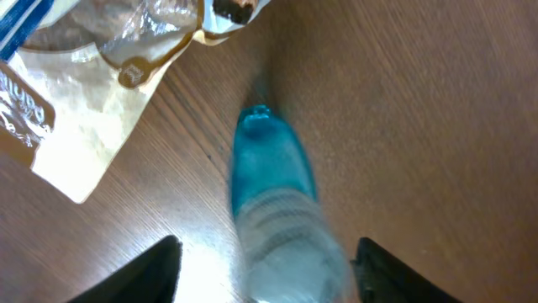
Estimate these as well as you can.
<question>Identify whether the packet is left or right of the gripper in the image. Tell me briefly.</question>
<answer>Left, no doubt.</answer>
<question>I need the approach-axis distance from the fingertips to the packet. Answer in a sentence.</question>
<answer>I'd say 12.2 cm.</answer>
